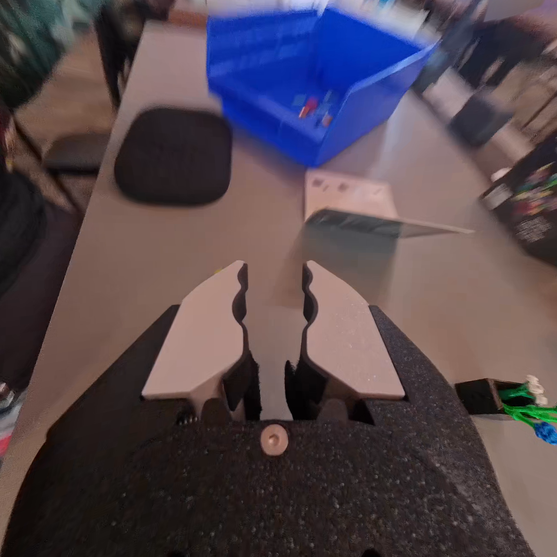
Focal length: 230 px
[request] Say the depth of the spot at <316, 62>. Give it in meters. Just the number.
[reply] 0.471
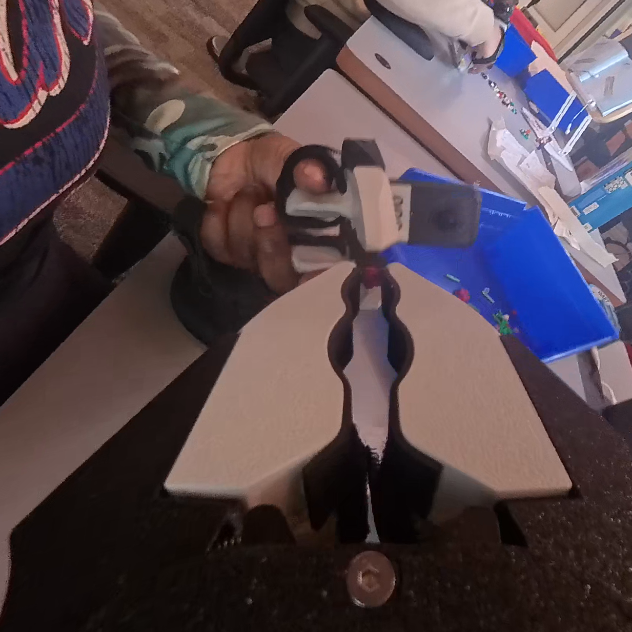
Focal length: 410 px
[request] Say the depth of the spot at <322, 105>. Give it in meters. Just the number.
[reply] 0.559
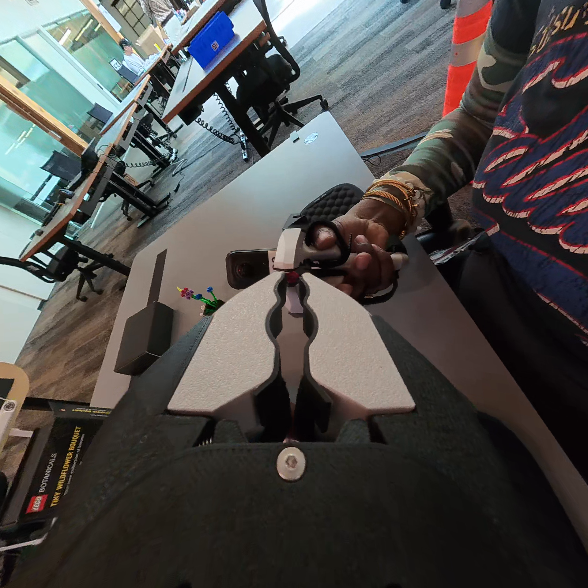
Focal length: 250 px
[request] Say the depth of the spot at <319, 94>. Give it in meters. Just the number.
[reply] 2.195
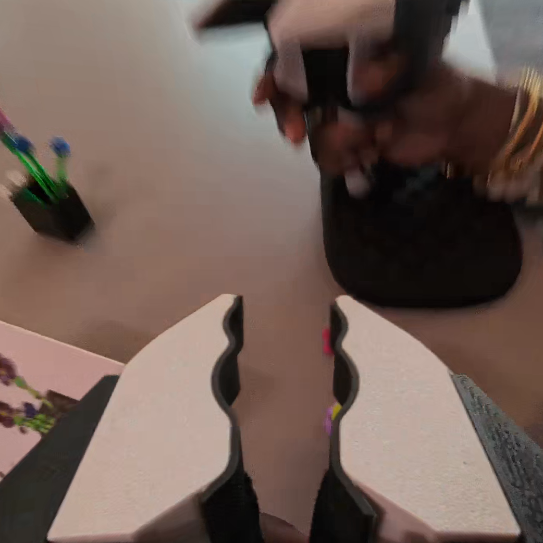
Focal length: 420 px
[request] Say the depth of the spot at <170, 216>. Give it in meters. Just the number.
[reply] 0.325
